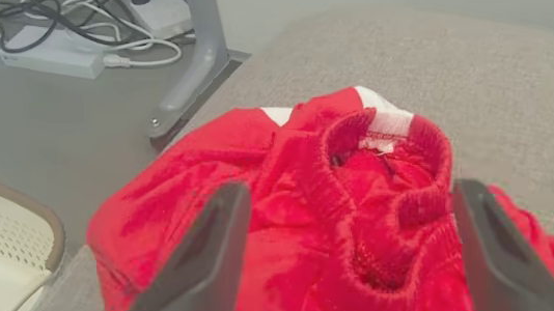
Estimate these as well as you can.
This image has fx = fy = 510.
### What's the z-distance of the spot at (x=438, y=271) from the camera?
1: 16.6 cm 2: 24.7 cm 3: 11.2 cm
1

### What distance separates the spot at (x=210, y=259) from the camera?
1: 91.4 cm 2: 8.7 cm 3: 19.0 cm 4: 41.7 cm
2

### For the spot at (x=302, y=202) and the spot at (x=434, y=307), how much farther from the camera is the first?
1: 2.6 cm 2: 1.6 cm 3: 4.2 cm 4: 6.6 cm
3

### I'd like the distance from the camera to the spot at (x=481, y=267).
1: 13.7 cm 2: 8.0 cm 3: 40.3 cm 4: 23.5 cm
2

